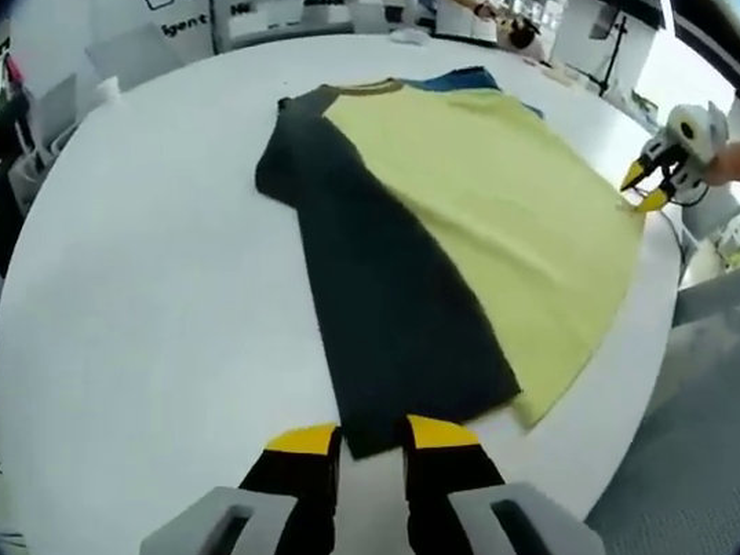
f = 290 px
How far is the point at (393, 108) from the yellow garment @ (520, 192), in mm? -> 187 mm.
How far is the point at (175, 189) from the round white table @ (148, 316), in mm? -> 130 mm.
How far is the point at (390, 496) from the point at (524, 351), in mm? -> 108 mm.
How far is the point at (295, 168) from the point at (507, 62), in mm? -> 1216 mm.
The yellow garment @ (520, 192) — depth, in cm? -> 24.0 cm.
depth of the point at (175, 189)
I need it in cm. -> 21.3 cm.
